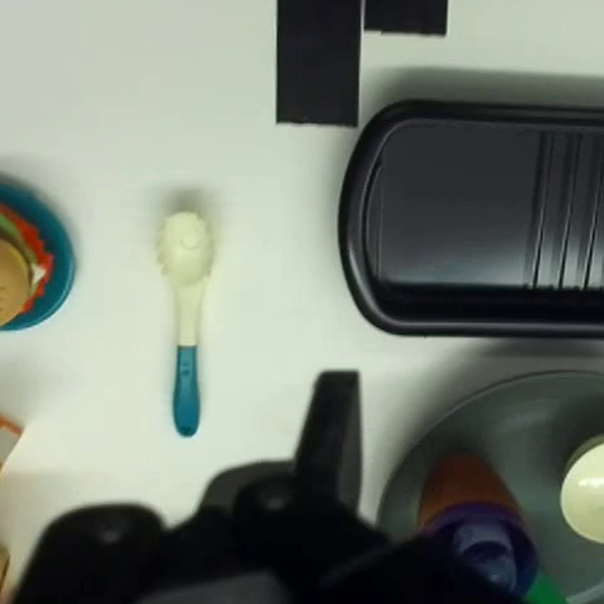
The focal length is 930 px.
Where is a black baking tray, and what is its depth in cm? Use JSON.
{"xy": [544, 221], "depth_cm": 60.4}
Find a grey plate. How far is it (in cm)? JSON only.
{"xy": [528, 421], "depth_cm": 65.3}
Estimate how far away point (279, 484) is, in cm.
11.7
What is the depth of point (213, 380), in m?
0.630
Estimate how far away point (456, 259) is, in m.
0.608
